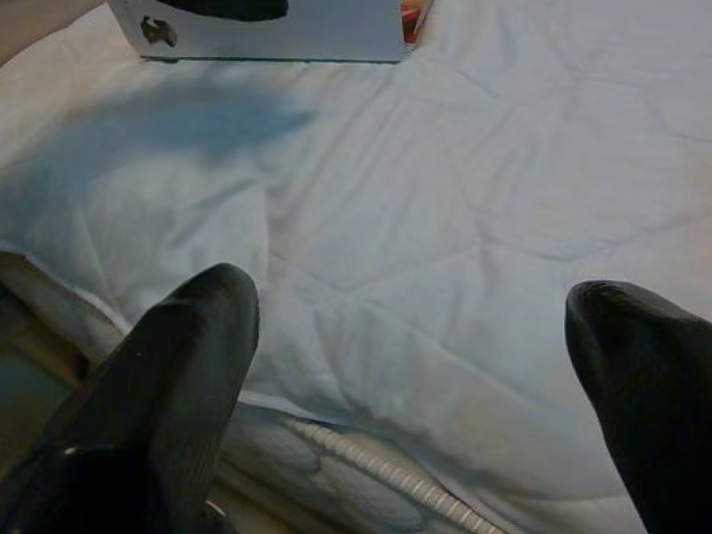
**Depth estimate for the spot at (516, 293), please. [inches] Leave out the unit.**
9.0

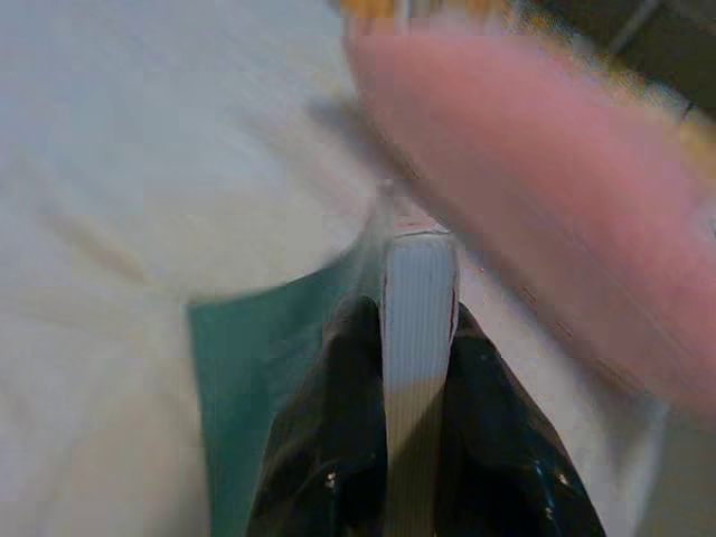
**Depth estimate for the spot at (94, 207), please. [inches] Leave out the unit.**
10.2

